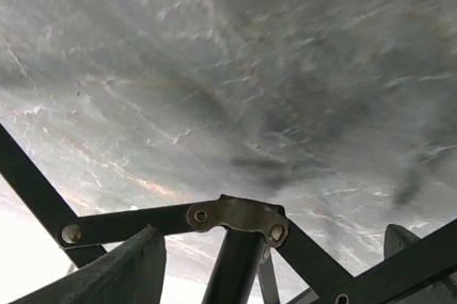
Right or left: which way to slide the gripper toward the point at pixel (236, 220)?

Left, judging by the image.

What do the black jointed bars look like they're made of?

Painted metal

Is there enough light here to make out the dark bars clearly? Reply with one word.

Yes

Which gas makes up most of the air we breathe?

Nitrogen

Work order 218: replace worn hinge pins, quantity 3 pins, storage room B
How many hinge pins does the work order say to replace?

3 pins

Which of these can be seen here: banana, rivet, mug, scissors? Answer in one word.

Rivet

